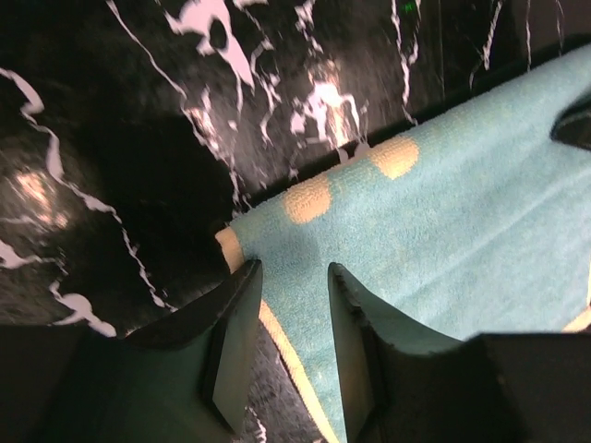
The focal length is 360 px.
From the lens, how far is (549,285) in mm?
262

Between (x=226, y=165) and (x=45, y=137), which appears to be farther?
(x=226, y=165)

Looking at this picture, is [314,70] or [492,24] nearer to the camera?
[314,70]

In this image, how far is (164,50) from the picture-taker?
4.41 inches

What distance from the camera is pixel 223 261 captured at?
14.7 cm

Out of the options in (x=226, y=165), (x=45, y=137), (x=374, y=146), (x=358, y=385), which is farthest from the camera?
(x=374, y=146)

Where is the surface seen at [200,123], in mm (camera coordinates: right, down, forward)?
(-33, -35, 124)

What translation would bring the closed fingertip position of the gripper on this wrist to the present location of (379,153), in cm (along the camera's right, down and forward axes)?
(3.6, -4.9, 0.2)

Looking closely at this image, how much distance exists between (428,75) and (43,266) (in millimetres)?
168

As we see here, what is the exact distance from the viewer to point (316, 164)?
0.492 feet

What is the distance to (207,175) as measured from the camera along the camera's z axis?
132 mm

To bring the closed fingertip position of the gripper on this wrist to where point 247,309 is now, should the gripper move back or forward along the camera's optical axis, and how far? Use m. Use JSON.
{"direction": "back", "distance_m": 0.030}

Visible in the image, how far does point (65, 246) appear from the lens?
119mm

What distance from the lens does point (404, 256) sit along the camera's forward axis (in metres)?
0.18

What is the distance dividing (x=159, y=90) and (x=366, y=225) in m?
0.10

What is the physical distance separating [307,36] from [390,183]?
2.67 inches

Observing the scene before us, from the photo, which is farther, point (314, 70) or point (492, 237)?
point (492, 237)

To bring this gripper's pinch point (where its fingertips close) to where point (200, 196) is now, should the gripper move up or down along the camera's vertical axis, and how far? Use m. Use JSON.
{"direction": "up", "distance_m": 0.030}

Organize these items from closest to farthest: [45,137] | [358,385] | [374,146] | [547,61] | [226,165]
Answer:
1. [358,385]
2. [45,137]
3. [226,165]
4. [374,146]
5. [547,61]

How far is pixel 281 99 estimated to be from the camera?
13.4 centimetres

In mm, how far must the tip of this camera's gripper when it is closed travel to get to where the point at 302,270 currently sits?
8

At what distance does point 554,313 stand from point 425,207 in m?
0.20

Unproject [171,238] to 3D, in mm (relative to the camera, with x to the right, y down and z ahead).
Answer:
(-47, 5, 134)

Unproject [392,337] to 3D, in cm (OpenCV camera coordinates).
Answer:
(1.9, 2.3, 7.2)

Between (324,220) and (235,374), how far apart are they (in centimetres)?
7.1

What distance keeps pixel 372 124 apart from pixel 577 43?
138mm

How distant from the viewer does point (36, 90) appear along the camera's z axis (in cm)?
10.2
